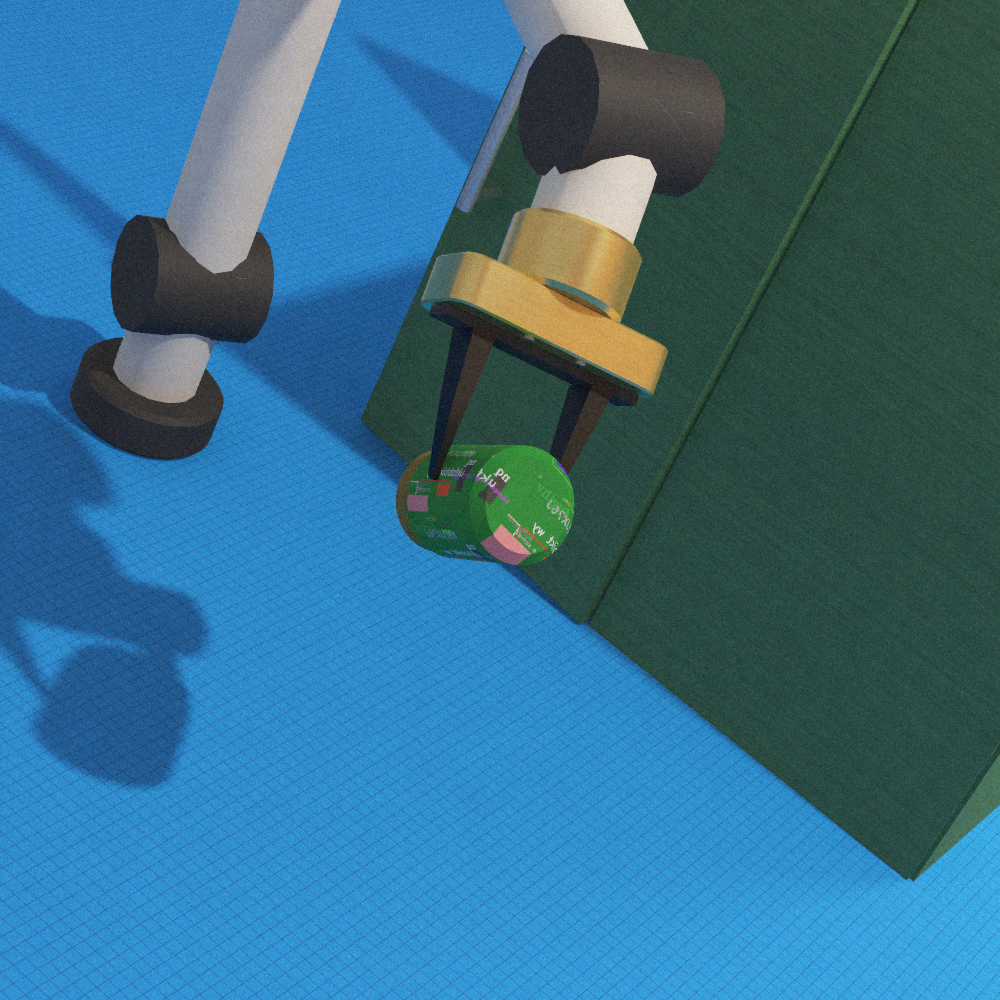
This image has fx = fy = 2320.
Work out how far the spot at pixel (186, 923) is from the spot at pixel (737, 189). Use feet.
2 feet
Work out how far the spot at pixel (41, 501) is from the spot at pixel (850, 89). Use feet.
2 feet
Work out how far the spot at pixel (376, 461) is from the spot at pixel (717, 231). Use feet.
1 foot
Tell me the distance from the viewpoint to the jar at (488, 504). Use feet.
4 feet
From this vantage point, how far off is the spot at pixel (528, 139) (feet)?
4 feet
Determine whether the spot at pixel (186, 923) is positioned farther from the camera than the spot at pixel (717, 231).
no
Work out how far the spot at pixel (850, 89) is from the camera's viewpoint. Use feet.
5 feet
